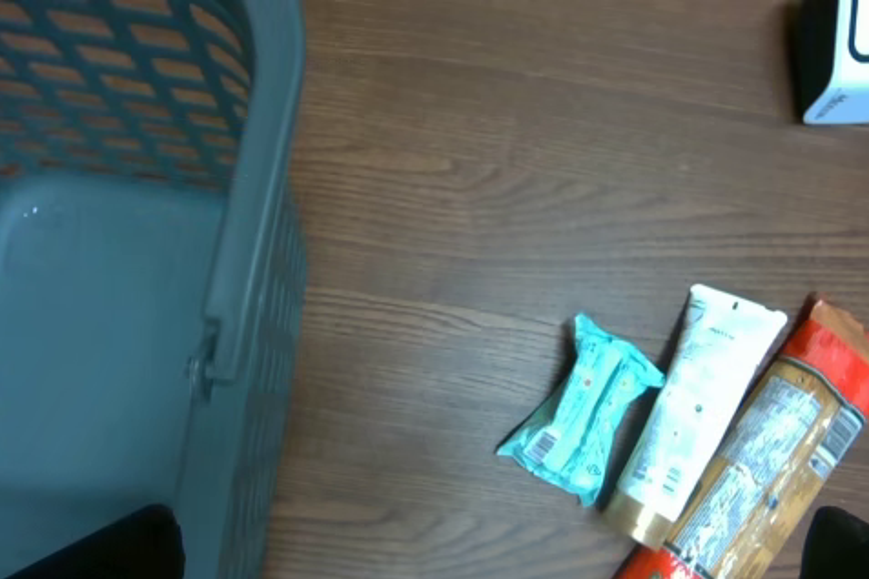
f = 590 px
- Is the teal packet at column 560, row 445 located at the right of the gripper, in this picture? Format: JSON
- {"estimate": true}
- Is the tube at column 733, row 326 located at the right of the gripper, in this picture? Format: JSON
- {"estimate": true}
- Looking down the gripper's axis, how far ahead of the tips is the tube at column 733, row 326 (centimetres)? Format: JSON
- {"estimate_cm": 34.9}
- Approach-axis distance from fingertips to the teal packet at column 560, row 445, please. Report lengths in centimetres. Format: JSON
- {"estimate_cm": 28.5}
